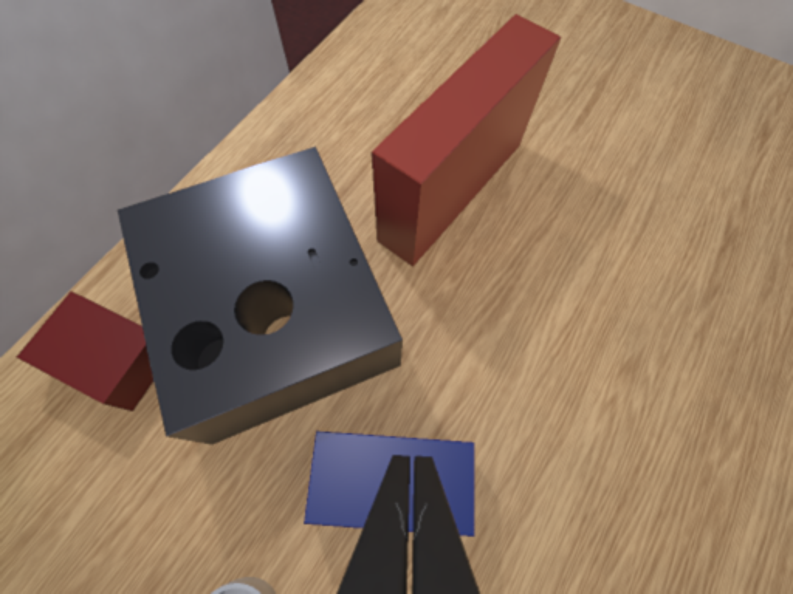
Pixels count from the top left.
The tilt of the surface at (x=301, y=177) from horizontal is 0 deg.
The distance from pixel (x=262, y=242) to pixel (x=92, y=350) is 14 centimetres.
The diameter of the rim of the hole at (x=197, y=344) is 3 centimetres.
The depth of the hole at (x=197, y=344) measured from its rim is 4 centimetres.
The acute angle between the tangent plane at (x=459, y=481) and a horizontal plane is 0 deg.
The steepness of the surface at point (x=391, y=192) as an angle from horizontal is 90 deg.
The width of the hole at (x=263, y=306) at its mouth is 4 centimetres.
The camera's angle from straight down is 23 deg.
